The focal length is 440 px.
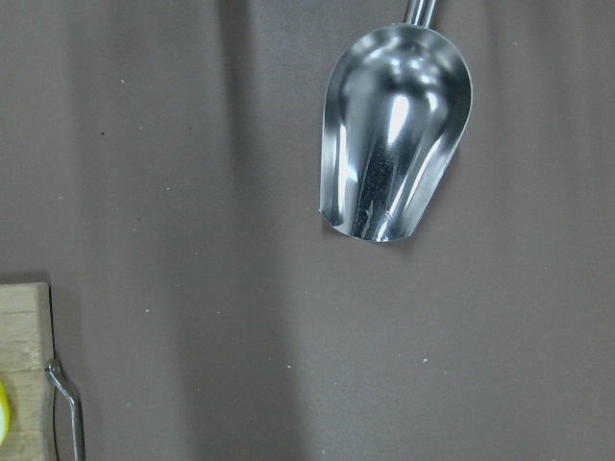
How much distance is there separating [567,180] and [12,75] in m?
0.433

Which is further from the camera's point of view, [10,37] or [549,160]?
[10,37]

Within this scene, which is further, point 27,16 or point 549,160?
point 27,16

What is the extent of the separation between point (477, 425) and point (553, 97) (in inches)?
9.80

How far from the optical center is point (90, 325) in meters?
0.345

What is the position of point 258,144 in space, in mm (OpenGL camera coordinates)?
(-38, 65, -339)

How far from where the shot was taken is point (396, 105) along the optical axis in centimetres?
30.3

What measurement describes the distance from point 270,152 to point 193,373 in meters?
0.179

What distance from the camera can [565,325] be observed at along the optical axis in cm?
32.5

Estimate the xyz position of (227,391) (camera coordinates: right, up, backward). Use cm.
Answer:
(-6.2, -12.4, -33.9)

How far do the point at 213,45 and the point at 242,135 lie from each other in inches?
2.88

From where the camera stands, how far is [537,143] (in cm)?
32.6

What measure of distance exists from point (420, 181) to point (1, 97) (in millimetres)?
331

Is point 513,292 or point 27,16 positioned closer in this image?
point 513,292

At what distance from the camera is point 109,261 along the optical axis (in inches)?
13.56

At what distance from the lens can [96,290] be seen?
345 mm

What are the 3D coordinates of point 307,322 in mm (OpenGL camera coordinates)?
(-1, -71, -336)

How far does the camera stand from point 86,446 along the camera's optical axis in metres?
0.345

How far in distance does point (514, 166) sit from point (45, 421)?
399 mm

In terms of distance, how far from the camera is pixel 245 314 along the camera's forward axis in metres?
0.339

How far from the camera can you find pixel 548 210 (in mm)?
326
